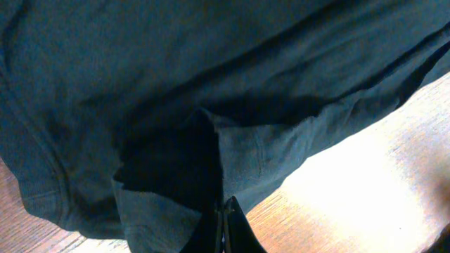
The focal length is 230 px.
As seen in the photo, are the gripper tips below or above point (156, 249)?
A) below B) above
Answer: B)
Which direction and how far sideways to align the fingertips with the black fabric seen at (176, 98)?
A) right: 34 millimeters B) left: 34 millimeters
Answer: B)
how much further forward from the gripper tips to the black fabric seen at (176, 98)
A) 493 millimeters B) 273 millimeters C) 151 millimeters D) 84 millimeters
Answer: D)
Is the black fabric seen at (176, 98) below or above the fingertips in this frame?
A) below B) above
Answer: B)
